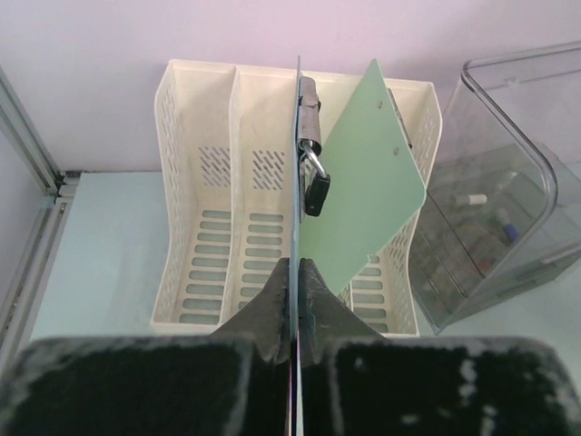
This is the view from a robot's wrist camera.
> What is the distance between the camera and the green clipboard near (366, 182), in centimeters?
That's 42.9 centimeters.
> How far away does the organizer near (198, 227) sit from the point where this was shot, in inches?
The camera is 25.4 inches from the organizer near (198, 227).
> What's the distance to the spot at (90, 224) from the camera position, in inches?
It's about 25.6 inches away.
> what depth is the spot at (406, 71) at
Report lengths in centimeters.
It's roughly 62.0 centimeters from the lens.
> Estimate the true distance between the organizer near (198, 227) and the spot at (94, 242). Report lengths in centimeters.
16.3 centimeters
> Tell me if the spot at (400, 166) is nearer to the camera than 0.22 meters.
no
